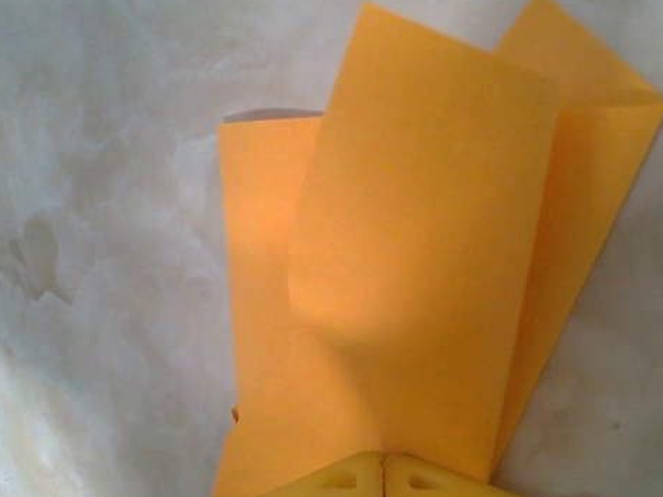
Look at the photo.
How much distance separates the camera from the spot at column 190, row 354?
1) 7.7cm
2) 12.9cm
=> 2) 12.9cm
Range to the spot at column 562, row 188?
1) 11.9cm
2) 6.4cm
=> 2) 6.4cm
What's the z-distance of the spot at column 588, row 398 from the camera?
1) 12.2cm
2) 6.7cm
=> 2) 6.7cm
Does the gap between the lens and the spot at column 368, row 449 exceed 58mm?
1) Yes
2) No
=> 1) Yes
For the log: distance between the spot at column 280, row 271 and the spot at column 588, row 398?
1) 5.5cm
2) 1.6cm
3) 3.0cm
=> 1) 5.5cm
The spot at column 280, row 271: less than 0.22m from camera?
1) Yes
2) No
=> 1) Yes
